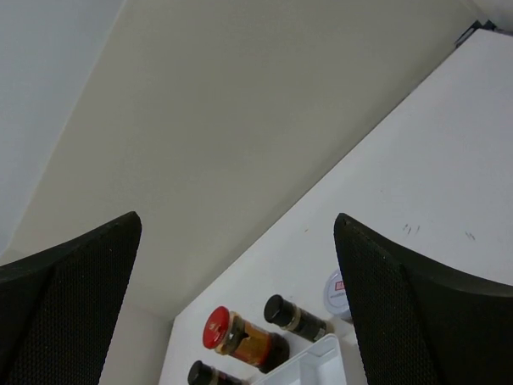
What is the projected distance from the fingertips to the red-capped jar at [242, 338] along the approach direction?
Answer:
approximately 58mm
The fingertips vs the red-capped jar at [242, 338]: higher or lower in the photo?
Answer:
higher
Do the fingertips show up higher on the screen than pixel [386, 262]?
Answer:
yes
